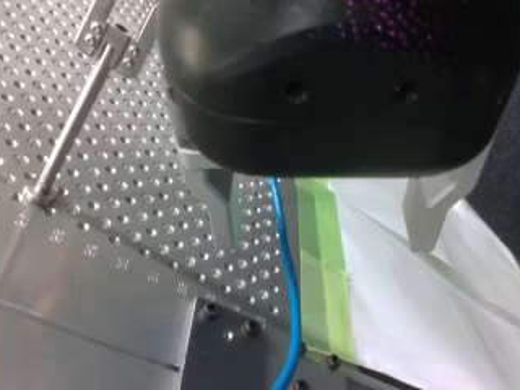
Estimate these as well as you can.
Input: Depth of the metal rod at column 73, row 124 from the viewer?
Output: 26.8 centimeters
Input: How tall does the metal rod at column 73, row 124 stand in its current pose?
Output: 10.4 centimeters
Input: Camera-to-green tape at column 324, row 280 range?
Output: 41.4 centimeters
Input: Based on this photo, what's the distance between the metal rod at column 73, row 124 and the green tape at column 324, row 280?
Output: 23.2 centimeters
